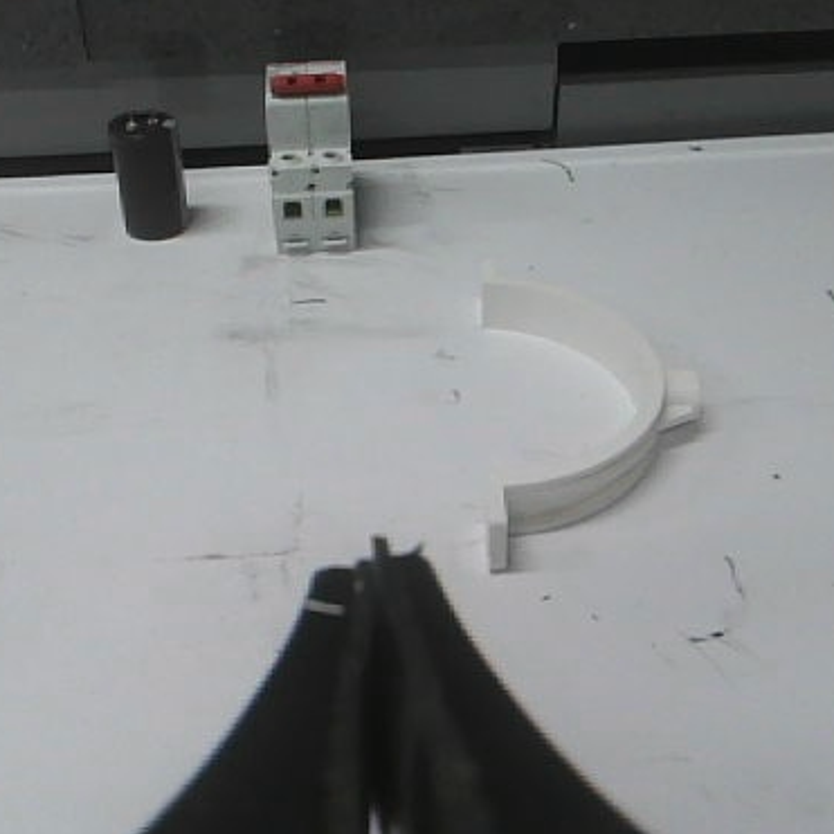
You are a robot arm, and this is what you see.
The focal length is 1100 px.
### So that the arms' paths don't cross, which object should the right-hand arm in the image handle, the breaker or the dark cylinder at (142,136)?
The breaker.

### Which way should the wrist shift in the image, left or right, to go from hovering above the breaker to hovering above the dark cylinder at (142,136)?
Left.

